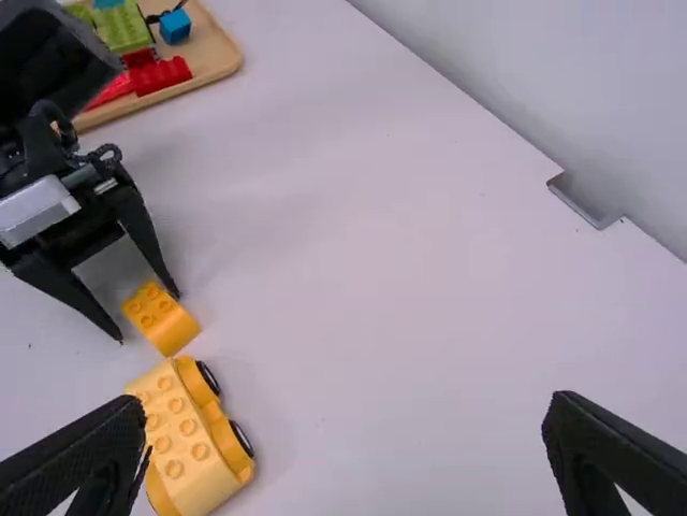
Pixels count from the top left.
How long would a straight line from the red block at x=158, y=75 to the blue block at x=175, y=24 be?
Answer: roughly 3.6 inches
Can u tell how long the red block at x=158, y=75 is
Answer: roughly 2.5 inches
